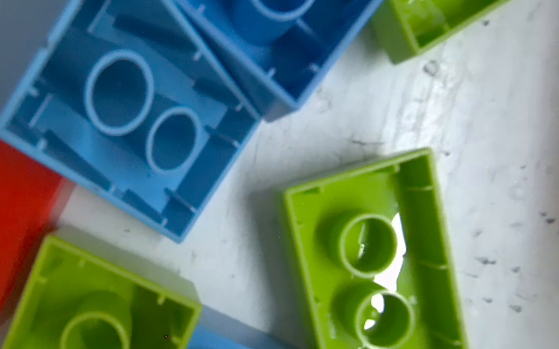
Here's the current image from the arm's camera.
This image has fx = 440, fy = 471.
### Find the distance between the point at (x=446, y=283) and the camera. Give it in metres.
Somewhere near 0.102 m.

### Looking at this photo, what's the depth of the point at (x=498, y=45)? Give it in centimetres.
I'd estimate 12.2 cm.

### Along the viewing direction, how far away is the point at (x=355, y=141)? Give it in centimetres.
Around 11.2 cm.

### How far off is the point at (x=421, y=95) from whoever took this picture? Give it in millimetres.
116 mm.

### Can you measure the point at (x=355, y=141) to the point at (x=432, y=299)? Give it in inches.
About 1.5 in apart.

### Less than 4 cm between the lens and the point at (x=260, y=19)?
no

